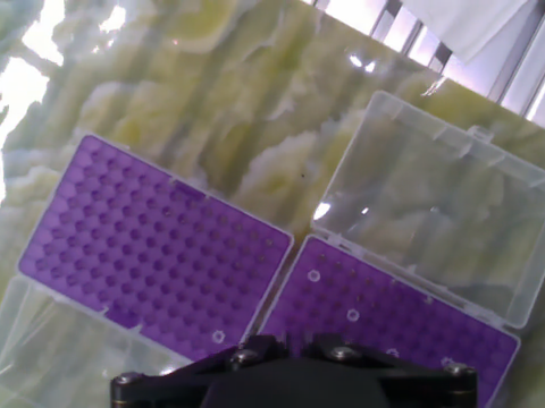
How far off is the spot at (136, 269) from whoever took this picture?
Roughly 26.9 cm.
Distance from camera to the spot at (174, 322): does it exceed 50 cm? (Y/N)
N.
From the camera, how far is the spot at (384, 189)?
Roughly 30.3 cm.
The spot at (49, 41) — depth?
Roughly 31.5 cm.
Work out how far the spot at (169, 91) is from the camera's viewpoint.
Roughly 31.1 cm.
Is the spot at (34, 143) more distant from the camera than 40 cm? (Y/N)
N.
